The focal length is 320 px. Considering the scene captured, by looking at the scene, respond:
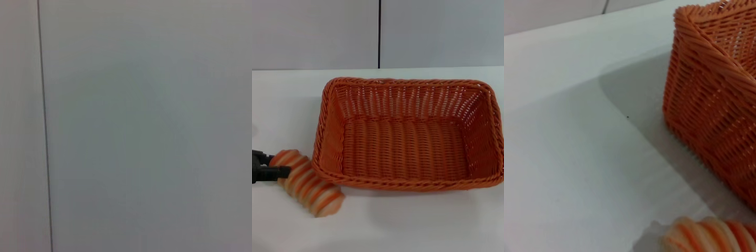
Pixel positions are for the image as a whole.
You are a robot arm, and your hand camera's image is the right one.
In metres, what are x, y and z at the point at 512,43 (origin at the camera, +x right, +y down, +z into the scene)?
(-0.104, -0.073, 0.287)

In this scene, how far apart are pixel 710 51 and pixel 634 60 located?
142 millimetres

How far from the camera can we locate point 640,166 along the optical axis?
0.253 m

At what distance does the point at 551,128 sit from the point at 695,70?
115mm

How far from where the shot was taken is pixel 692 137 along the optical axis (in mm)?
266

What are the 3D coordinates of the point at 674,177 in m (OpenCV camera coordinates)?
(0.036, 0.042, 0.258)

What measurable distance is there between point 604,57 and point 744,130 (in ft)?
0.541

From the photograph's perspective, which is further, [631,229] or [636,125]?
[636,125]

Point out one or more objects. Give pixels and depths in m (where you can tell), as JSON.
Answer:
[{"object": "bread", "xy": [731, 237]}, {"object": "basket", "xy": [731, 131], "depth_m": 0.227}]

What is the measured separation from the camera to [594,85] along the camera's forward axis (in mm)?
292

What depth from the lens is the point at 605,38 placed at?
0.345 metres

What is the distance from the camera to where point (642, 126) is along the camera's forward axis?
0.923 feet

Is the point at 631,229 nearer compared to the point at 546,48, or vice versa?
the point at 631,229

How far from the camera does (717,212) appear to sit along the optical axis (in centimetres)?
25.1

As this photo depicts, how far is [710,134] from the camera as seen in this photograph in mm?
247

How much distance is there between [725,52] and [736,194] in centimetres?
12.1

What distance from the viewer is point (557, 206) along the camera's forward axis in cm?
20.7
